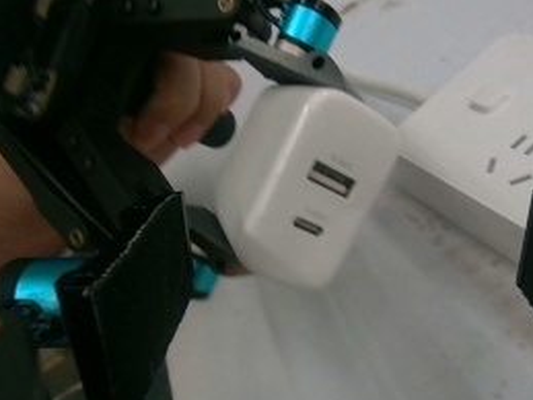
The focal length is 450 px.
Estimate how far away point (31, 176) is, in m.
0.154
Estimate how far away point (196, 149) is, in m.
0.350
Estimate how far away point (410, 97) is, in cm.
25.2
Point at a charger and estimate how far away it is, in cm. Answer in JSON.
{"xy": [313, 155], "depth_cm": 13.5}
